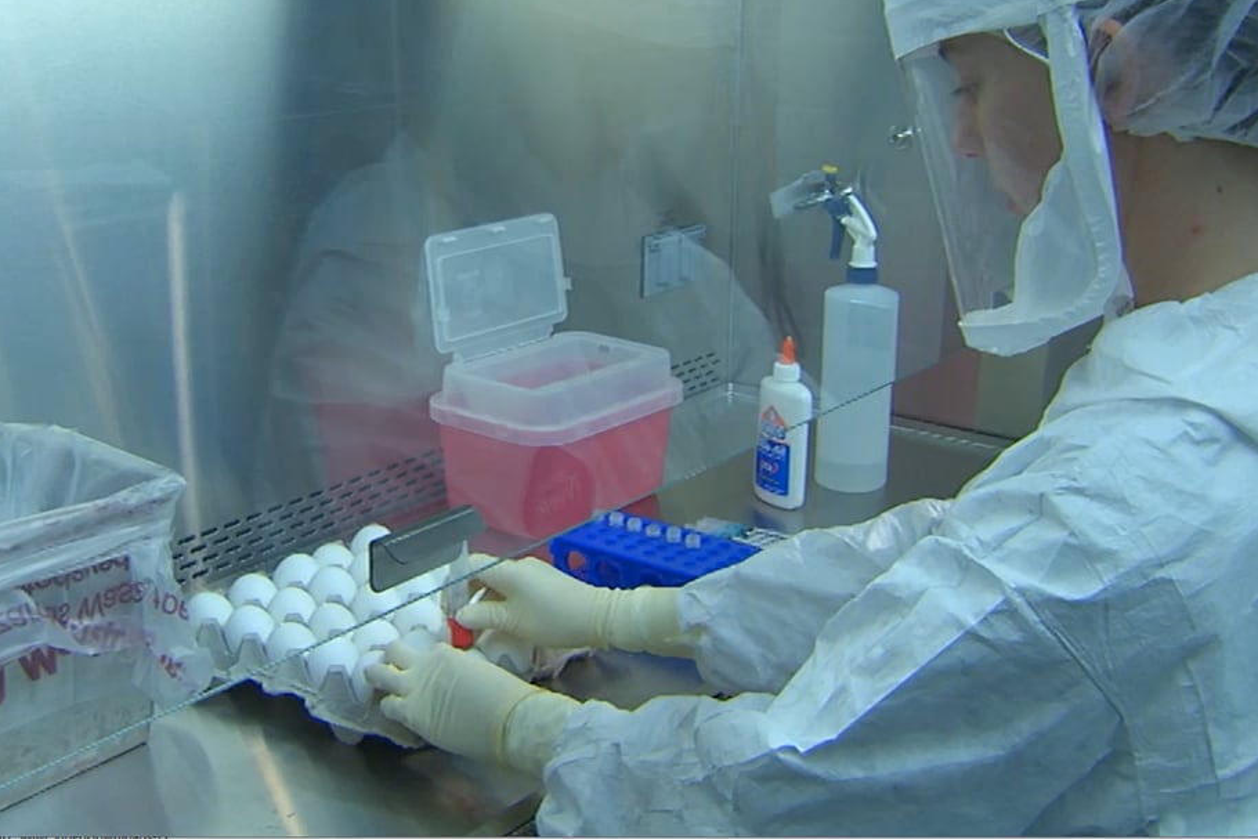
How far from the camera would you say the face shield located at 1020,181 is, in m?
1.27
Straight-line distance, the egg tray located at 343,686 to the white spray bottle located at 856,357, in m?
0.67
Can you tell how far the egg tray located at 343,686 is from the camera, in m?
1.32
I wonder if the latex glove located at 574,611 is further away from the camera than the white spray bottle located at 856,357.
No
For this image, determine the depth of pixel 1029,502. (in m)
1.12
